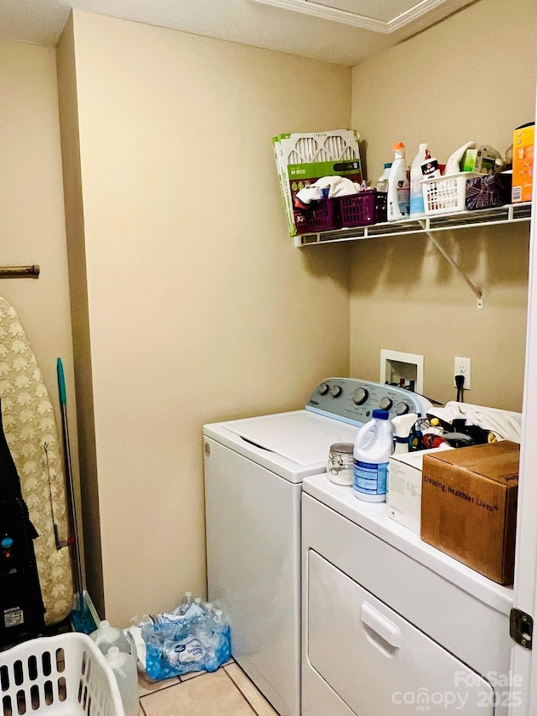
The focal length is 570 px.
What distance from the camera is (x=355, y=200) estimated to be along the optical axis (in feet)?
6.41

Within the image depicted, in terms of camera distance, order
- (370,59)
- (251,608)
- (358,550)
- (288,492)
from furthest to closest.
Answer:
(370,59), (251,608), (288,492), (358,550)

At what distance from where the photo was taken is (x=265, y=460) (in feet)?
5.75

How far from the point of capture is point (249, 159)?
2.20 meters

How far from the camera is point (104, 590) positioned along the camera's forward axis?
6.91ft

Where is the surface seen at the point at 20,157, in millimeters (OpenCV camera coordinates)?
(-923, -745, 2113)

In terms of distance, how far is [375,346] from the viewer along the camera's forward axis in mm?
2386

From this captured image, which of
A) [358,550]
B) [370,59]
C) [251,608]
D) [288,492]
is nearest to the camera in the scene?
[358,550]

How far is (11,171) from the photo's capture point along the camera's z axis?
2.10 metres

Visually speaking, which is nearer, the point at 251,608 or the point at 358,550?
the point at 358,550

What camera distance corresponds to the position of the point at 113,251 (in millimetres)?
1993

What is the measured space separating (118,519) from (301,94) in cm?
181

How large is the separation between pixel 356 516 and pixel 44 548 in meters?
1.31

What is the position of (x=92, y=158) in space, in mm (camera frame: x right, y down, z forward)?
(-600, -678, 1931)

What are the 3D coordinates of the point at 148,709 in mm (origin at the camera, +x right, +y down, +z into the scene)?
(-399, 1168, 1884)

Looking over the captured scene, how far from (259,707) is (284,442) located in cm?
89

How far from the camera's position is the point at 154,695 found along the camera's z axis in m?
1.95

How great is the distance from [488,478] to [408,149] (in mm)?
1483

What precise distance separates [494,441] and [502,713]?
0.58 metres

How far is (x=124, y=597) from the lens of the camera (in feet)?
7.01

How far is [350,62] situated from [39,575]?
236 centimetres

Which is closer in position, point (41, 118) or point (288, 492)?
point (288, 492)

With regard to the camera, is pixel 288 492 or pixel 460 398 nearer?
pixel 288 492
